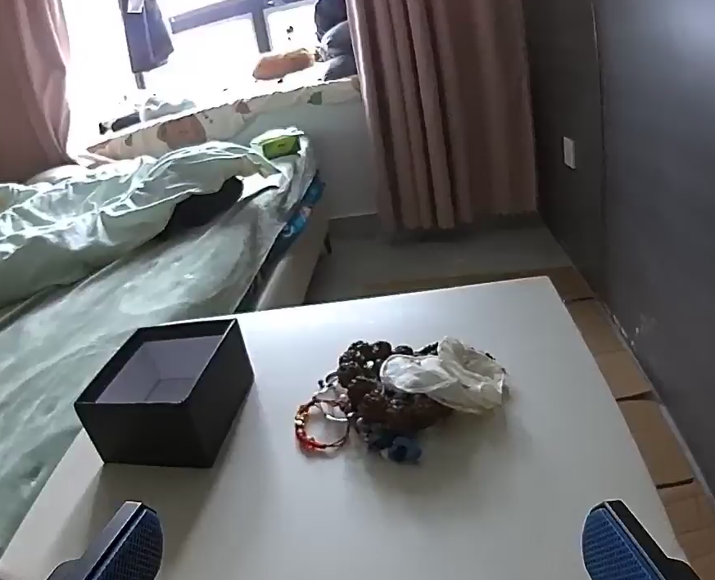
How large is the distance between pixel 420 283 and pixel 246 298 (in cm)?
73.6

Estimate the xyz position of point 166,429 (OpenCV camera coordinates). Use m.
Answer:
(-0.130, 0.091, 0.316)

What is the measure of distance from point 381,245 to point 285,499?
5.389 ft

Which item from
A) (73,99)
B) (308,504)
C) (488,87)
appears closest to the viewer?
(308,504)

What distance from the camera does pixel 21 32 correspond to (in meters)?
1.535

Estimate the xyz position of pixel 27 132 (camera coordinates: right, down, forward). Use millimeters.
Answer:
(-1420, -737, 1784)

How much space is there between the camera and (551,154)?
62.36 inches

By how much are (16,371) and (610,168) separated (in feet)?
4.041

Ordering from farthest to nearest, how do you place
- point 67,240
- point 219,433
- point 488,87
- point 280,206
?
point 488,87
point 280,206
point 67,240
point 219,433

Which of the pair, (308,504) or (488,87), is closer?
(308,504)

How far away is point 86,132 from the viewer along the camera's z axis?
218.2 centimetres

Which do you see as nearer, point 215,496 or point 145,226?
point 215,496

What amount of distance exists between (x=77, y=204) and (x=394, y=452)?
128.7 centimetres

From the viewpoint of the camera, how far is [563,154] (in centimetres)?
144.8

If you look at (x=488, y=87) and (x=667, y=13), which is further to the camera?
(x=488, y=87)

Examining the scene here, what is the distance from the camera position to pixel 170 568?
0.245 metres

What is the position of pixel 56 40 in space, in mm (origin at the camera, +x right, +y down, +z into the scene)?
(-1219, -1074, 1621)

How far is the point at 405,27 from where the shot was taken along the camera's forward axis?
1539 mm

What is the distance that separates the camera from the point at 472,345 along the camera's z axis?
1.343ft

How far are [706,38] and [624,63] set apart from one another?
33.6 cm

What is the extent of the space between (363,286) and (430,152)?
53.9 cm

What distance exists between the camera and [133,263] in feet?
2.687

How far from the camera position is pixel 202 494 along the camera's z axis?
0.995 feet
